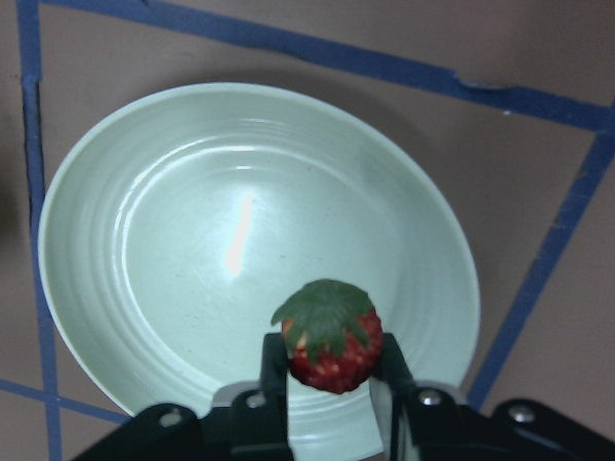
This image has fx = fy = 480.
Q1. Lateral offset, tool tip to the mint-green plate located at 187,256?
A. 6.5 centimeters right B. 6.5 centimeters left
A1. B

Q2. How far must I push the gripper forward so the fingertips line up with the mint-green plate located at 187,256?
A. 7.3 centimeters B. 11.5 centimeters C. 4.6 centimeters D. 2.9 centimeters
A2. A

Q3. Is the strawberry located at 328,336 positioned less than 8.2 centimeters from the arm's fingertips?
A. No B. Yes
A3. B

